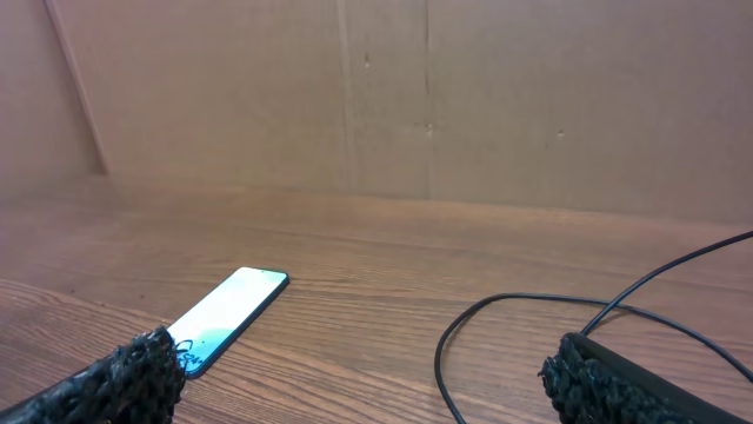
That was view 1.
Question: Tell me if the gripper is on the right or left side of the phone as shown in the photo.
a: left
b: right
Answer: b

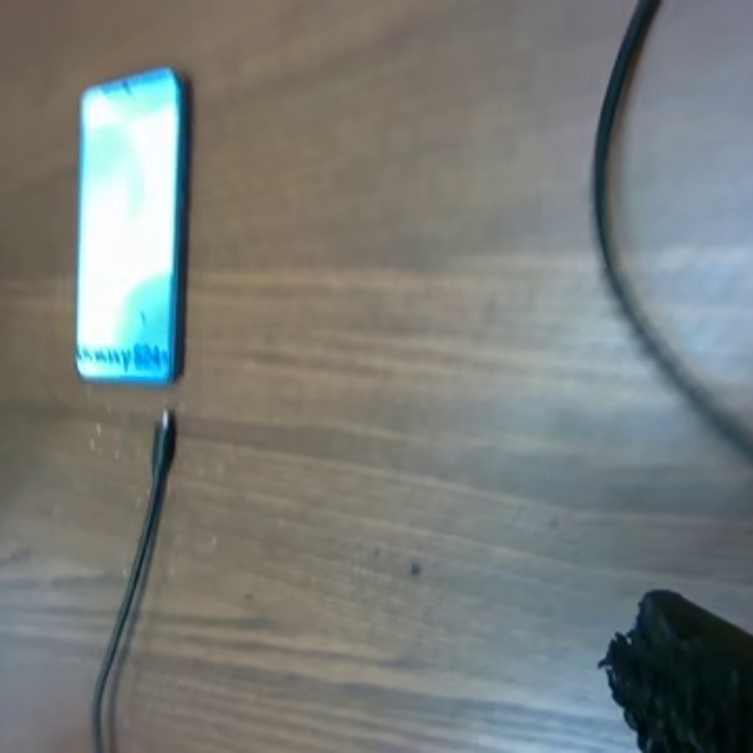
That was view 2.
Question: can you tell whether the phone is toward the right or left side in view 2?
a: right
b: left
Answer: b

